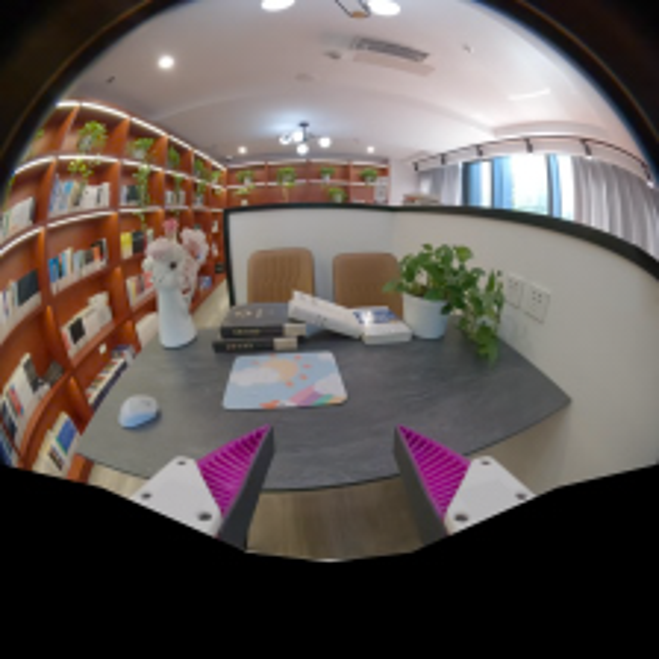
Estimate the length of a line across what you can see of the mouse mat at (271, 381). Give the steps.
Physical span ≈ 25.3 cm
Edges: (226, 384), (338, 377)
Span in pixels = sqrt((338 - 226)^2 + (384 - 377)^2) = 112 px
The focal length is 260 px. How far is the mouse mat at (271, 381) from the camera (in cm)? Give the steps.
Depth = focal length * physical span / span in pixels = 260 * 25.3 / 112 = 58.7 cm
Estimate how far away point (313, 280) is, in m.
1.566
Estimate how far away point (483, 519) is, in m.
0.054
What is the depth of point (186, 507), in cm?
6.2
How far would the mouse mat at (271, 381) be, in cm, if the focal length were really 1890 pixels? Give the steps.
Depth = focal length * physical span / span in pixels = 1890 * 25.3 / 112 = 426.9 cm
